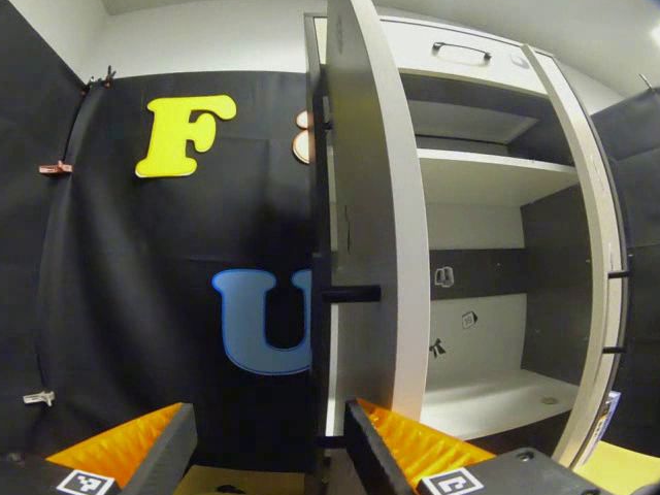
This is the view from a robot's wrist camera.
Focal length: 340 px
Find the cabinet and give the pixel.
=> x=489, y=287
